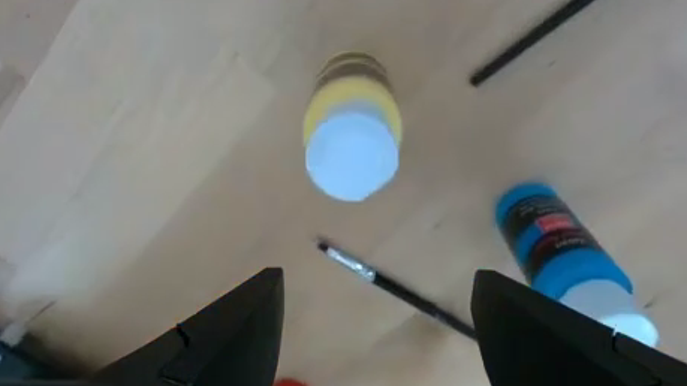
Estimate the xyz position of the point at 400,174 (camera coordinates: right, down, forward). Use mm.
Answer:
(29, -9, 248)

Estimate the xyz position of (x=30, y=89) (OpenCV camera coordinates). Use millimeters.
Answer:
(-154, -51, 234)

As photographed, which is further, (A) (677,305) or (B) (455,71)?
(A) (677,305)

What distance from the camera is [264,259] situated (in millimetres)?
272

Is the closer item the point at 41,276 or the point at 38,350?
the point at 41,276

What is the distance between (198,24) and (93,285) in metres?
0.168

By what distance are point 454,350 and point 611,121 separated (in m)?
0.157

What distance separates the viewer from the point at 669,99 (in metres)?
0.229

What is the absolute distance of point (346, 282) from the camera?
0.277 metres

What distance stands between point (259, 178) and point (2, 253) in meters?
0.163

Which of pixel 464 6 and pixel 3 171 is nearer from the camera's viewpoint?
pixel 464 6

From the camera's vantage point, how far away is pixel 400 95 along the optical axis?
0.231 meters

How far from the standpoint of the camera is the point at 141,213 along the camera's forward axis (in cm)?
26.2

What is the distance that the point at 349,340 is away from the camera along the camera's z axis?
0.295 m

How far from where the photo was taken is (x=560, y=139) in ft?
0.783

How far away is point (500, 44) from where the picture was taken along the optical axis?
0.722 feet

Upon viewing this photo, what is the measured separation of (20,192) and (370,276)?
19.7 cm

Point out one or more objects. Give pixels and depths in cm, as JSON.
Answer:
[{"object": "blue-labelled bottle", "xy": [565, 255], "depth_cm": 19.1}, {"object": "thin dark paintbrush", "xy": [395, 286], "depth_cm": 27.5}, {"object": "white cap", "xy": [350, 132], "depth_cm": 13.6}]
